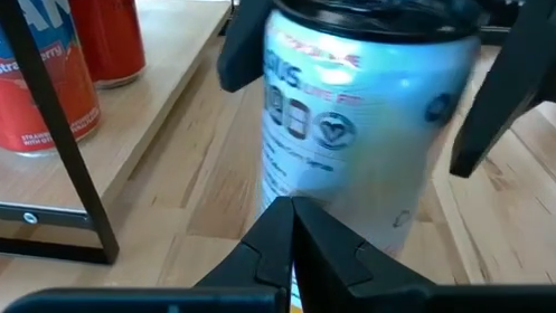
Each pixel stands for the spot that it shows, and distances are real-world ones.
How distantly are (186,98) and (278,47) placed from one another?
0.946 ft

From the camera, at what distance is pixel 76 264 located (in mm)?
207

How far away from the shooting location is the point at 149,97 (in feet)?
0.91

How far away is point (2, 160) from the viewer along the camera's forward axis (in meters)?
0.21

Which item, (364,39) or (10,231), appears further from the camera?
(10,231)

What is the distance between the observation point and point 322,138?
99mm

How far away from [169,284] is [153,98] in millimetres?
144

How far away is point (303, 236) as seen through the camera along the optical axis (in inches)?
3.40

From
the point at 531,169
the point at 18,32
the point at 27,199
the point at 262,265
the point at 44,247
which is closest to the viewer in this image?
the point at 262,265

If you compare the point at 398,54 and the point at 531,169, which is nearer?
the point at 398,54

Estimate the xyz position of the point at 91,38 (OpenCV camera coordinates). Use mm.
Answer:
(-136, -86, 254)

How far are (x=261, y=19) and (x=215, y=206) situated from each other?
168mm

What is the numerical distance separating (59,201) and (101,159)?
0.127 feet

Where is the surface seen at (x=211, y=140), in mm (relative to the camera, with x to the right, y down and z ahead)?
(-57, -14, 311)

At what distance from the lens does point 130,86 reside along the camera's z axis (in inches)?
11.47

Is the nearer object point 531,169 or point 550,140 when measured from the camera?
point 531,169

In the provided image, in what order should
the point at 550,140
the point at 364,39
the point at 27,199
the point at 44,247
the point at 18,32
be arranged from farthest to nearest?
1. the point at 550,140
2. the point at 44,247
3. the point at 27,199
4. the point at 18,32
5. the point at 364,39

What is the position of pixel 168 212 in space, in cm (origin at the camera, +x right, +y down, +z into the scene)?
(-7.5, 3.8, 24.3)

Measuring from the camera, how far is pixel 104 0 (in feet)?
0.81

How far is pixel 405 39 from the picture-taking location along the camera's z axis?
0.08 m

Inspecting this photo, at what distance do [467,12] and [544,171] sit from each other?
0.835ft

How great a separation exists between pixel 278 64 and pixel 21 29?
93mm

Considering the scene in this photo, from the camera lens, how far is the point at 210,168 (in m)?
0.28
